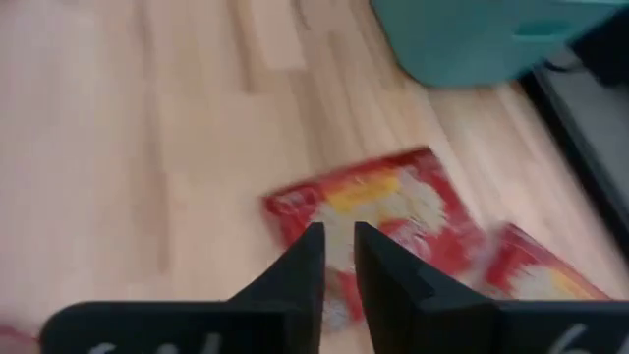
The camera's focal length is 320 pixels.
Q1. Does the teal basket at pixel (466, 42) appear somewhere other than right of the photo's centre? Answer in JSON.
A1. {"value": "no"}

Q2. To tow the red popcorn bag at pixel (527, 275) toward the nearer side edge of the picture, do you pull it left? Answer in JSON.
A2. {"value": "no"}

